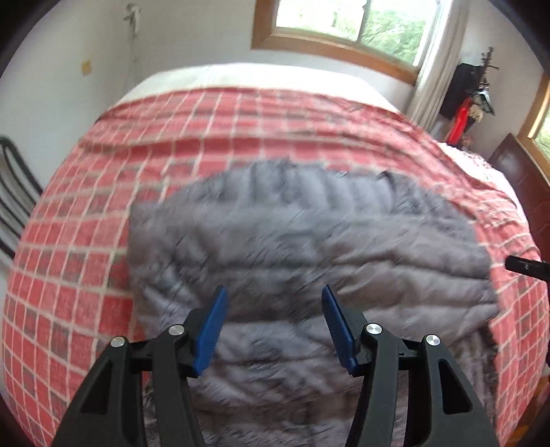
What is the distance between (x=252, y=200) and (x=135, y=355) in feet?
0.640

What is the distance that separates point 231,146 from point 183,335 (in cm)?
30.6

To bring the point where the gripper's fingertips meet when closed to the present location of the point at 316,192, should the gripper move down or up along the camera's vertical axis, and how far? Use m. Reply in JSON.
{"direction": "up", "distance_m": 0.087}

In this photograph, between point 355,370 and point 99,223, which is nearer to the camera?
point 355,370

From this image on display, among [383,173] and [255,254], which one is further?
[383,173]

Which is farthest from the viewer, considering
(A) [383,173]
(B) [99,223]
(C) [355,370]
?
(A) [383,173]

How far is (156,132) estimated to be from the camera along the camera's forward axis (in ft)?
1.088

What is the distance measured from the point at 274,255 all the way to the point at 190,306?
0.259ft

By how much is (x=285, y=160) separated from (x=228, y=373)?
26.6 cm

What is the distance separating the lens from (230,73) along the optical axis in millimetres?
574

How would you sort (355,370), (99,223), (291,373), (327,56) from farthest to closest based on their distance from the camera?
(327,56) > (99,223) > (291,373) > (355,370)

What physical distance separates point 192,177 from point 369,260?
243mm

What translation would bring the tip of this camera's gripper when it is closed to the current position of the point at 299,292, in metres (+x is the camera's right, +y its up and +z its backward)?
(0.021, -0.011, -0.033)

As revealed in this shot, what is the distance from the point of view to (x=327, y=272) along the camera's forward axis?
17.3 centimetres

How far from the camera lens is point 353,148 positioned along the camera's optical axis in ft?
1.103

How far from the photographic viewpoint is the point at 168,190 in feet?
0.829

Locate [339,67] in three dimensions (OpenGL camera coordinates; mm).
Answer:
(502, 1279, -1194)

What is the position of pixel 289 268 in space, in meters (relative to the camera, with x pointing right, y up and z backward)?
(0.013, -0.027, -0.170)

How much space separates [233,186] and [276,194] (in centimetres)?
5.2

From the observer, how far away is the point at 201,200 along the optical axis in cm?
22.8

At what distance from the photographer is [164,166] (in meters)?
0.279

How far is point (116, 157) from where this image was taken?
0.295 m

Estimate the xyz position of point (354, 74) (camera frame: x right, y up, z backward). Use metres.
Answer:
(0.631, 1.264, -1.224)

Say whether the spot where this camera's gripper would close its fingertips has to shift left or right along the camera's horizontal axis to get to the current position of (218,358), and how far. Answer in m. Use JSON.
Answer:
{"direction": "left", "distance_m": 0.041}

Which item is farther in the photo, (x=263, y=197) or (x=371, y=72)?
(x=371, y=72)

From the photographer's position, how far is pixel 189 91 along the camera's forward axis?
0.457 metres

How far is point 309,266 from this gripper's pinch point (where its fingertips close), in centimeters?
5.2
